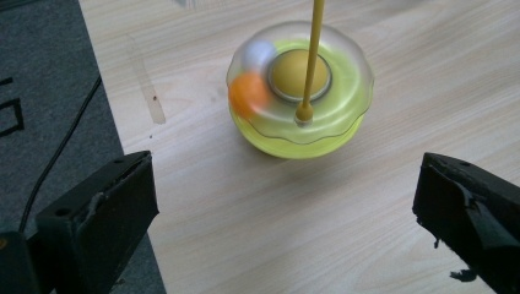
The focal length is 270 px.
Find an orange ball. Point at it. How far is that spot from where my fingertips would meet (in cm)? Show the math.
Where the fingertips would meet: pixel (282, 164), depth ≈ 11.4 cm
Orange ball: pixel (247, 93), depth ≈ 15.3 cm
Ahead = object depth - fingertip depth = 15.3 - 11.4 = 3.9 cm
Right of the fingertips ≈ -1.7 cm
Down from the fingertips ≈ -3.8 cm
Straight-line distance = sqrt(ahead^2 + right^2 + down^2) = sqrt(3.9^2 + (-1.7)^2 + (-3.8)^2) = 5.7 cm
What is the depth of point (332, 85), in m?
0.151
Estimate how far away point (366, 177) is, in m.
0.196
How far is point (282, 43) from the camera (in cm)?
16.3
